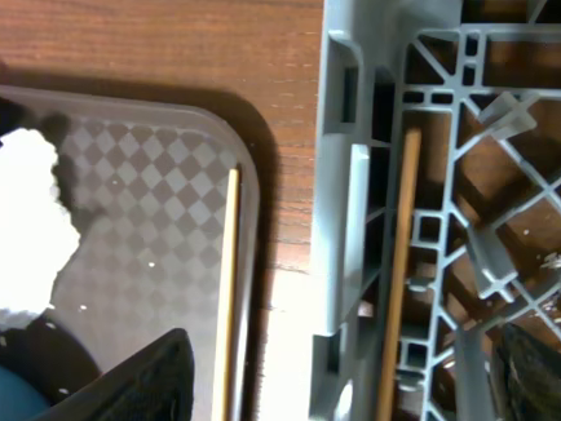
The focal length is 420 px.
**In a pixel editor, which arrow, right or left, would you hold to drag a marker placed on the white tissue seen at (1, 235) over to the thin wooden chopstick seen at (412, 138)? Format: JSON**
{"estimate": "right"}

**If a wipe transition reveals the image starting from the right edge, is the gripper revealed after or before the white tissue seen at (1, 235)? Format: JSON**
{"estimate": "before"}

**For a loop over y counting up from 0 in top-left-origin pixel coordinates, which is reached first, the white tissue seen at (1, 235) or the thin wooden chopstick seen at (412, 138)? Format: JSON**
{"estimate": "the thin wooden chopstick"}

